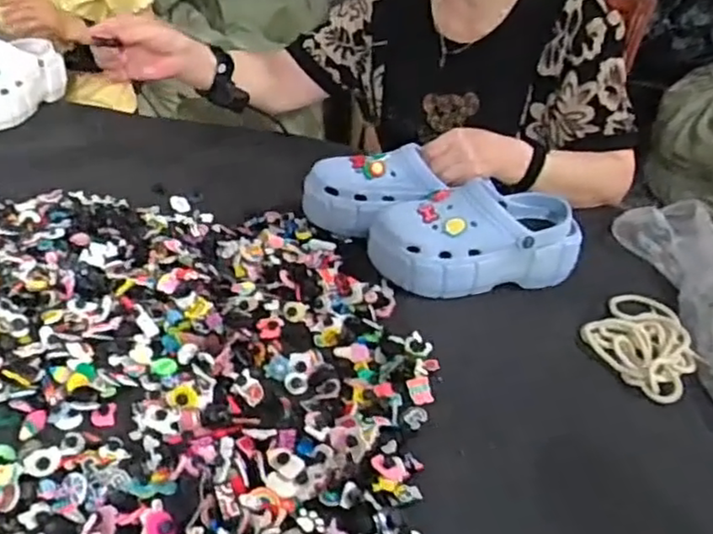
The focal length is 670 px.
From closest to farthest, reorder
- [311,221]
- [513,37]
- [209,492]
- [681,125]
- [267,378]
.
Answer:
[209,492] → [267,378] → [311,221] → [513,37] → [681,125]

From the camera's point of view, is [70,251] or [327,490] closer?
[327,490]

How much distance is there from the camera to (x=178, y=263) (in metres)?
0.758

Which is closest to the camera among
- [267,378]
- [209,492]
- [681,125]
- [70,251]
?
[209,492]

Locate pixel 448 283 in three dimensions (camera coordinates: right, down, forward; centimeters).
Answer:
(10.5, 2.0, 78.6)

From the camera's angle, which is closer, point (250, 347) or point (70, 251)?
point (250, 347)

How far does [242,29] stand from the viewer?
7.616 ft

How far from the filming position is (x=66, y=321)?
27.04 inches

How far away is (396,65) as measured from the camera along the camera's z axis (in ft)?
3.549

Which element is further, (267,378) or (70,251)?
(70,251)

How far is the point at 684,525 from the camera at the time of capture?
0.577 m

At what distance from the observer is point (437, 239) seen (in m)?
0.772

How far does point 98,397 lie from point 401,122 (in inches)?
27.18

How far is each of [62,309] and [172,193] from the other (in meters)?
0.280

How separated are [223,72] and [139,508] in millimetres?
626

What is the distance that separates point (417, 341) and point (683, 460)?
277mm

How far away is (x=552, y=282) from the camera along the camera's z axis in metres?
0.831

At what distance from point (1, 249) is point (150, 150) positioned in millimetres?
297

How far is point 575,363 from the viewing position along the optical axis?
0.709m

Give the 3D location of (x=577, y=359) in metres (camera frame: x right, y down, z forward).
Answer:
(0.230, 0.098, 0.719)

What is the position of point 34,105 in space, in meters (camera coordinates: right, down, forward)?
(-0.548, -0.275, 1.115)

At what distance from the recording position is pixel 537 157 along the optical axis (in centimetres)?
94.1

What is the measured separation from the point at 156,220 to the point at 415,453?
0.451 metres
